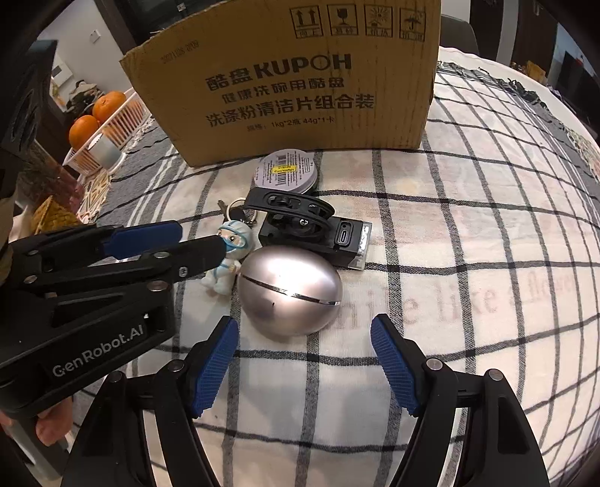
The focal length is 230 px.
[request] 0.02 meters: is the smooth silver egg-shaped case wider than that? Answer yes or no.
[reply] Yes
[request] Depth comparison between the figurine and the smooth silver egg-shaped case: which is farther?
[reply] The figurine, it's more distant.
[request] Please report the distance between the lens and the cardboard box near (242, 78). I need it in metres.
[reply] Roughly 0.121 meters from the viewpoint.
[request] Give me the range from the camera to the grey-and-white checked cloth. I need it in metres.
[reply] It's 0.132 meters away.
